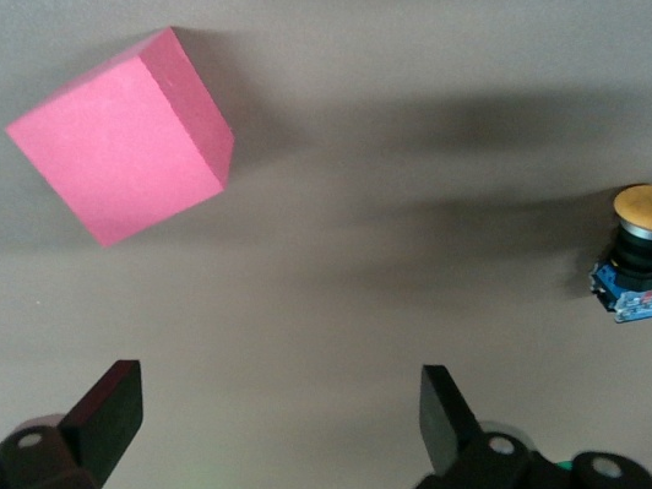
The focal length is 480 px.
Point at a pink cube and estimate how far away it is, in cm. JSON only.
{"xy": [131, 141], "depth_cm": 17.4}
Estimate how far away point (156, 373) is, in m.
0.32
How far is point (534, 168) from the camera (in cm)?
25.7
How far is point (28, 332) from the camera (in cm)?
29.4
